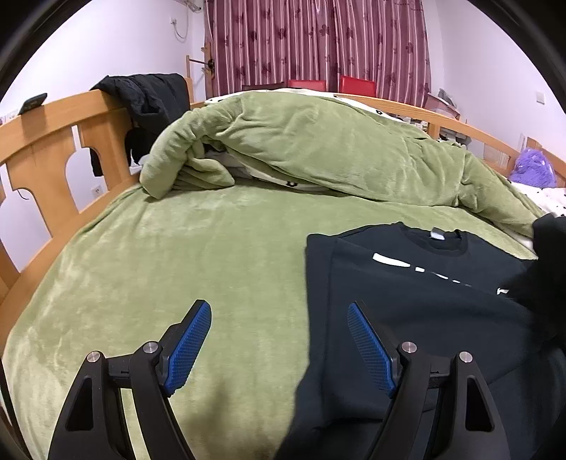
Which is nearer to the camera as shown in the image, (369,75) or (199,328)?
(199,328)

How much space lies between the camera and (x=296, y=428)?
0.13 m

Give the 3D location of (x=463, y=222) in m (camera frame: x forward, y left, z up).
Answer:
(0.399, -0.462, 0.061)

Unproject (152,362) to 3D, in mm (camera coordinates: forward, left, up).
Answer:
(62, 46, -42)

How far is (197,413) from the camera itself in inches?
5.94

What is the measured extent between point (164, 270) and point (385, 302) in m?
0.32

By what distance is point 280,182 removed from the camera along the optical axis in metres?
0.51

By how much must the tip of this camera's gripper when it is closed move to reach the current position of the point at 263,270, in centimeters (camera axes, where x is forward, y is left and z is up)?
(17.8, 2.2, 0.1)

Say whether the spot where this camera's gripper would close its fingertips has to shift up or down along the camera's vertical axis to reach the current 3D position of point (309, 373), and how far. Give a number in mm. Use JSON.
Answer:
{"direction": "down", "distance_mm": 82}

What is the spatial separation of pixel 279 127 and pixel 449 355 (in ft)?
1.79

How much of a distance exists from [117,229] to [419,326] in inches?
23.86

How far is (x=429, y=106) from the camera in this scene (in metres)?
1.44

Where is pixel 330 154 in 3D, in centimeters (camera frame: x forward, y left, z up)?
(47.5, -12.0, 21.7)

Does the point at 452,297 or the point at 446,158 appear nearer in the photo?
the point at 452,297

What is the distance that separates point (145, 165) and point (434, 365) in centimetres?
61.5

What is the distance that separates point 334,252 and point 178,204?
40.3cm

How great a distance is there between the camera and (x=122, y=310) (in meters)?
0.24

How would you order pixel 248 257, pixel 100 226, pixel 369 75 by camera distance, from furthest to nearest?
pixel 369 75, pixel 100 226, pixel 248 257

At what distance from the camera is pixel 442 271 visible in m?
0.28

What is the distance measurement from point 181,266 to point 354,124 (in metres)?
0.55

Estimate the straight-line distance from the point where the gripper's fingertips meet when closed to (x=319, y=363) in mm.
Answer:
101

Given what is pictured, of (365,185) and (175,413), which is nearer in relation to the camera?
(175,413)

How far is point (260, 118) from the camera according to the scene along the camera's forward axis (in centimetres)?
45.8

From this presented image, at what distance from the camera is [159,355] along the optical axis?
0.217 ft

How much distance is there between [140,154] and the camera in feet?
2.00

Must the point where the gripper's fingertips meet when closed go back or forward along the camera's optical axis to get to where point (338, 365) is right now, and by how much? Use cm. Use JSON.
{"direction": "forward", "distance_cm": 5.1}

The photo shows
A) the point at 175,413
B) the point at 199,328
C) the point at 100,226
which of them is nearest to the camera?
the point at 199,328
